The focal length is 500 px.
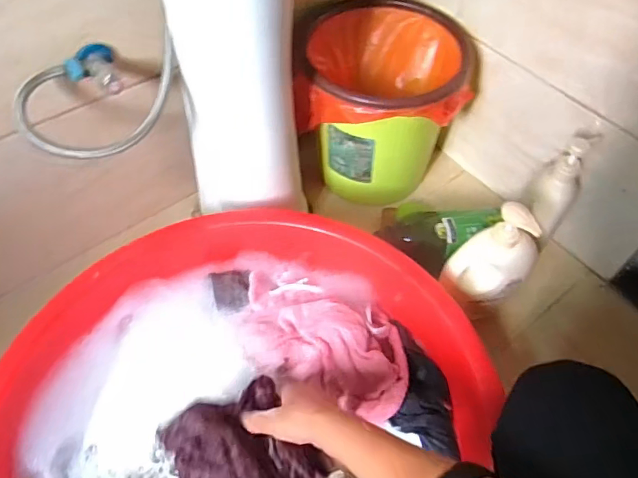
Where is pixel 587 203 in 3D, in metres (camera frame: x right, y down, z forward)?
(0.471, -0.063, 0.851)

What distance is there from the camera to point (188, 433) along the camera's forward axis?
0.526 metres

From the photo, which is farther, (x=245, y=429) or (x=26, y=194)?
(x=26, y=194)

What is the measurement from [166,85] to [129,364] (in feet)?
1.202

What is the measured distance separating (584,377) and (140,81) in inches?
25.82

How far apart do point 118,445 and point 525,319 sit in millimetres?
628

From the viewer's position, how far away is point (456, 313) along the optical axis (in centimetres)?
61.9

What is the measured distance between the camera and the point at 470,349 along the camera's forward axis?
0.598 m

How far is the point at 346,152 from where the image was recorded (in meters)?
0.816

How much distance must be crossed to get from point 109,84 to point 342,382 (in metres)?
0.474

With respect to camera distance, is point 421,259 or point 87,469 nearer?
point 87,469

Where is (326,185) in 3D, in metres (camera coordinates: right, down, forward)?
(0.017, -0.106, 0.966)

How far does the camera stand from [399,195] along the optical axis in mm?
942

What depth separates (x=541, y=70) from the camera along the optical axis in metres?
0.735

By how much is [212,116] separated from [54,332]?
344 mm

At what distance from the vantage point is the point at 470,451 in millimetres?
599

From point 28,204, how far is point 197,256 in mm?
270

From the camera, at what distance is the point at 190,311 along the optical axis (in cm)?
71.2

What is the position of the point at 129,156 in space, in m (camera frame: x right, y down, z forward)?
(-0.312, -0.139, 0.833)

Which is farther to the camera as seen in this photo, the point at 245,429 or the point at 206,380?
the point at 206,380

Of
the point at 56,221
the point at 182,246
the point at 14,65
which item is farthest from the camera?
the point at 56,221

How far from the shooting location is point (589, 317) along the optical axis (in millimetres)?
864

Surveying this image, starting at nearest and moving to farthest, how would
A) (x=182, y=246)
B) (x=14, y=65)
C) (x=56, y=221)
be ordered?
(x=14, y=65)
(x=182, y=246)
(x=56, y=221)
